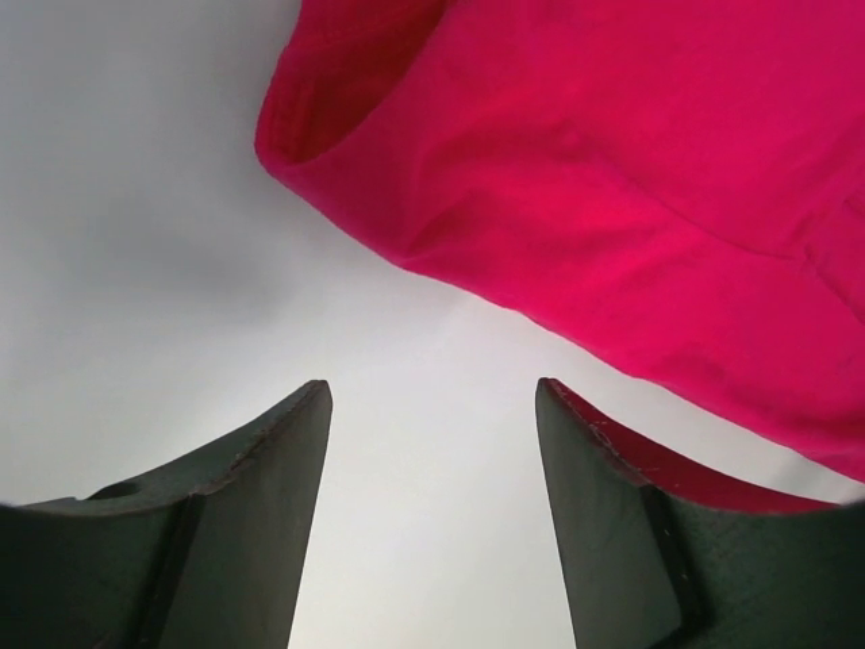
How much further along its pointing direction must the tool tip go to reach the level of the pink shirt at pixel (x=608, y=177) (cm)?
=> 7.0 centimetres.
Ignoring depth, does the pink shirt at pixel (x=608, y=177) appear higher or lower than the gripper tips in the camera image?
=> Higher.
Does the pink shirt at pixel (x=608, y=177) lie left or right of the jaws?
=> Right.
